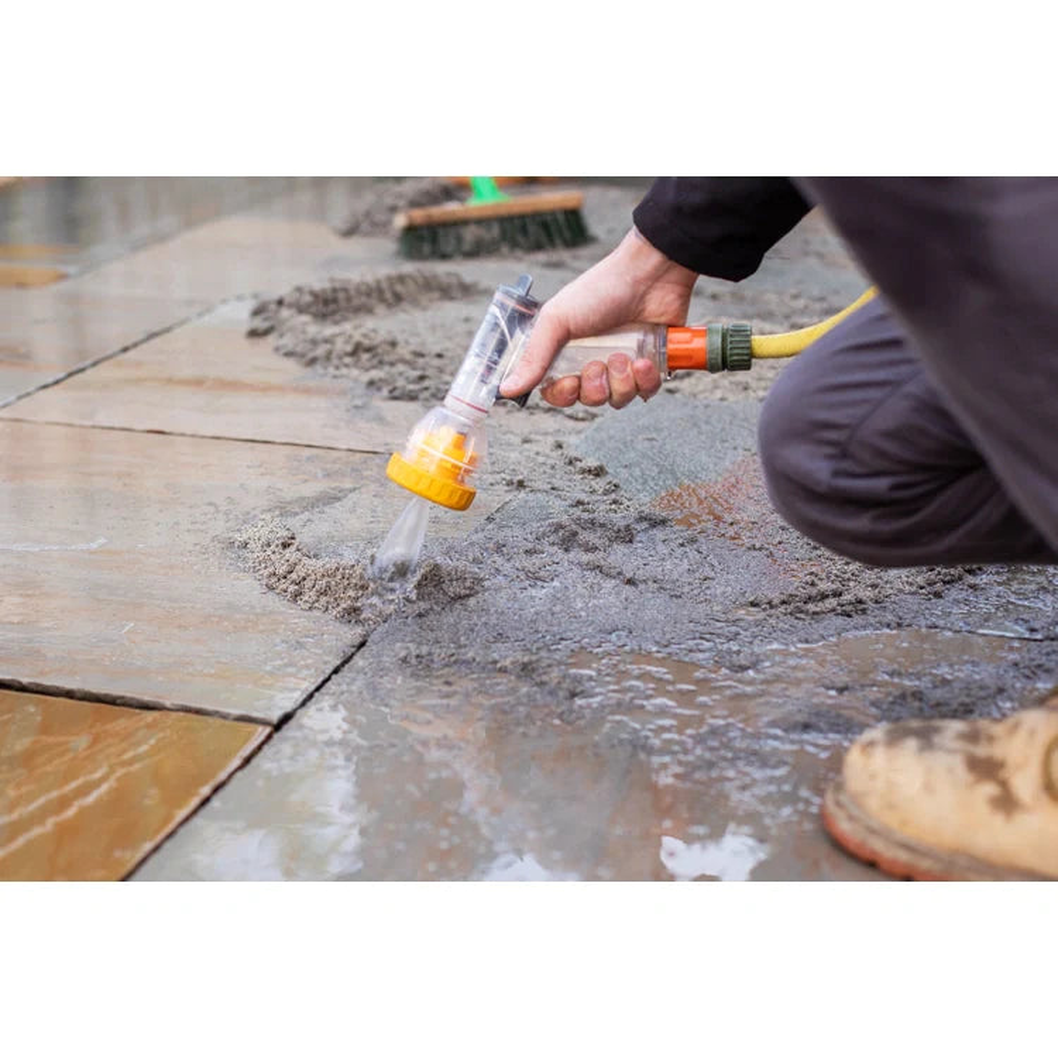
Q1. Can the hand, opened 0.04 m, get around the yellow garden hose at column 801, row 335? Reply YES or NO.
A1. YES

